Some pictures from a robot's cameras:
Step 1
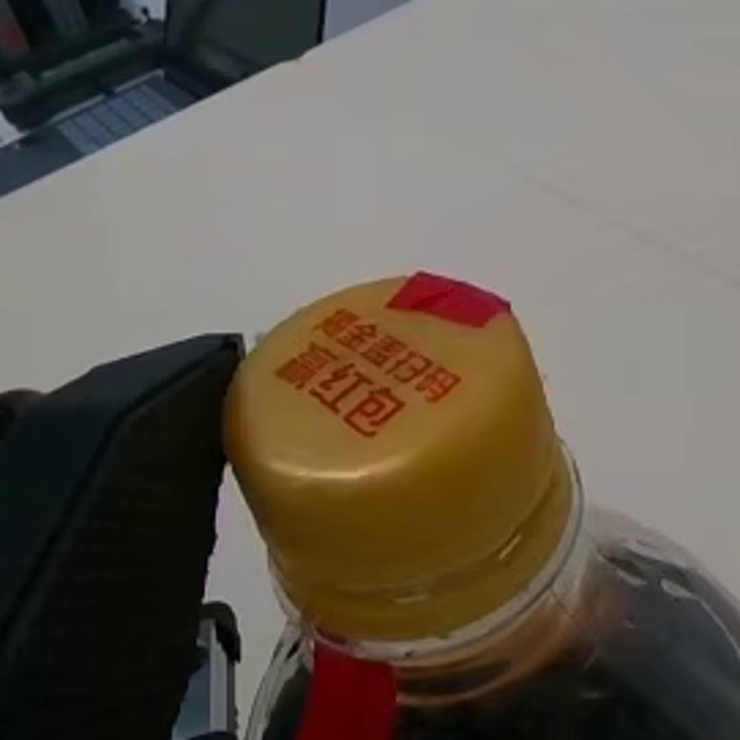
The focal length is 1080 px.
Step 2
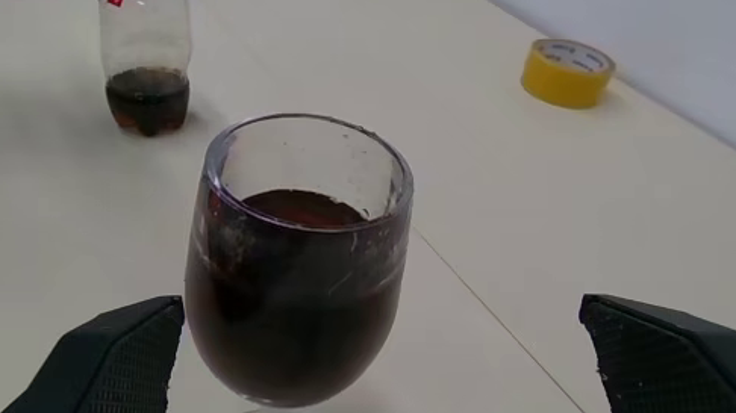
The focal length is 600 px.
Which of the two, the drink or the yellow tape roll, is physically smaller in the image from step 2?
the drink
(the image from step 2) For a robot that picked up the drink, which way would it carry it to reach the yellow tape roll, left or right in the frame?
right
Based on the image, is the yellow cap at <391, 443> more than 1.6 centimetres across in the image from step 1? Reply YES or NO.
YES
